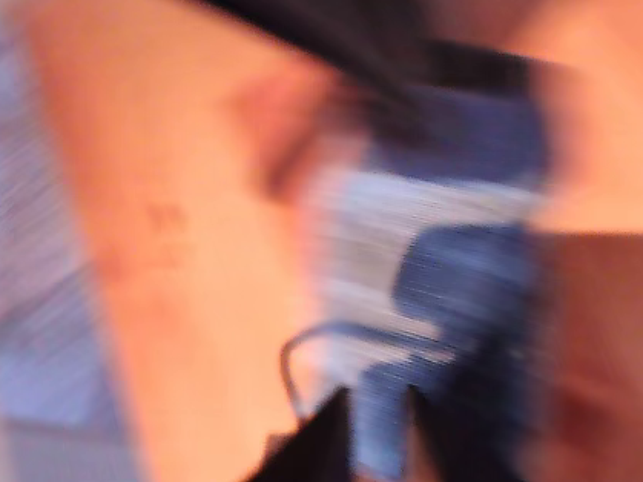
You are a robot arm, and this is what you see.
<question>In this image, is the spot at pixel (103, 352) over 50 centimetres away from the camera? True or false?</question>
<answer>false</answer>
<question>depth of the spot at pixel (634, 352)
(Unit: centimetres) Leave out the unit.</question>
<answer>20.9</answer>
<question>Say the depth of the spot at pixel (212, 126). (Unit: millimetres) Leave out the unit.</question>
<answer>304</answer>
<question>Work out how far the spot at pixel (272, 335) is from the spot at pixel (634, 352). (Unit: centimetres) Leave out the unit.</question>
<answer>12.7</answer>
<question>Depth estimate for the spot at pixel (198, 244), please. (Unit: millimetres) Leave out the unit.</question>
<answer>290</answer>
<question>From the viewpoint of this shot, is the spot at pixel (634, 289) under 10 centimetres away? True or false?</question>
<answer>false</answer>
